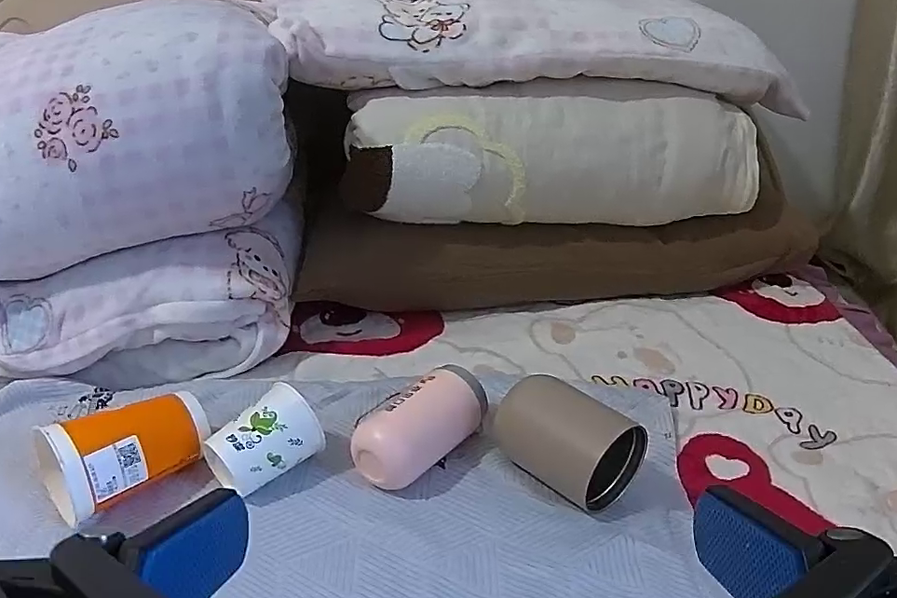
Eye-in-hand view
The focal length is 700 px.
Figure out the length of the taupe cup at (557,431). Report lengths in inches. about 5 in
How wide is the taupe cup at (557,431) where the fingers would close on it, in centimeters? about 7 cm
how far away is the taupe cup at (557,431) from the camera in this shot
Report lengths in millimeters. about 507 mm
